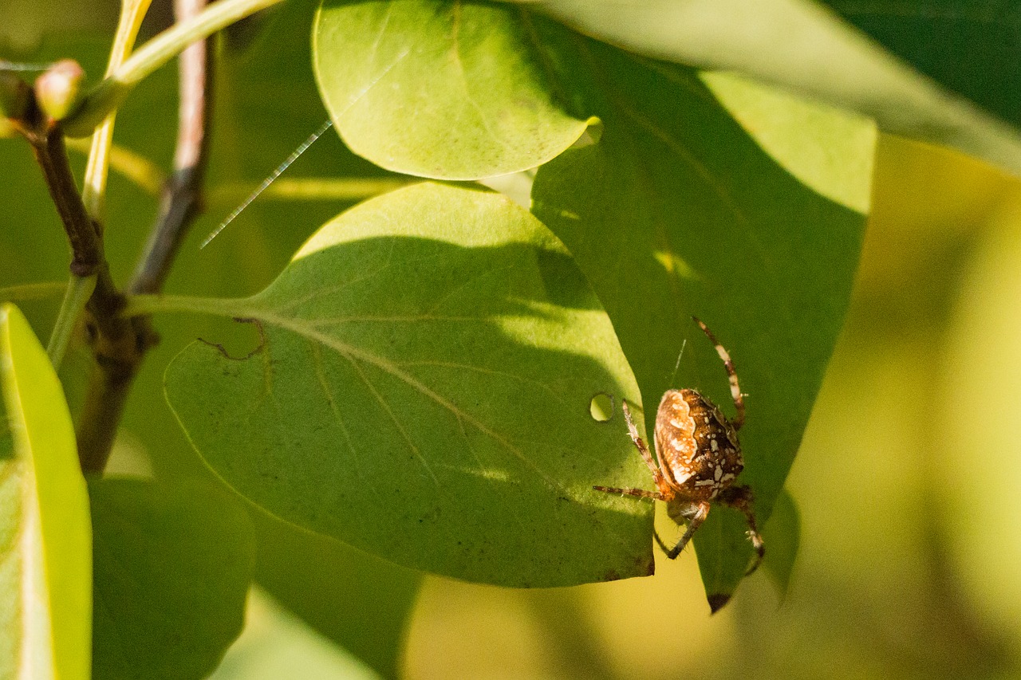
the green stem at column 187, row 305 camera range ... 14 cm
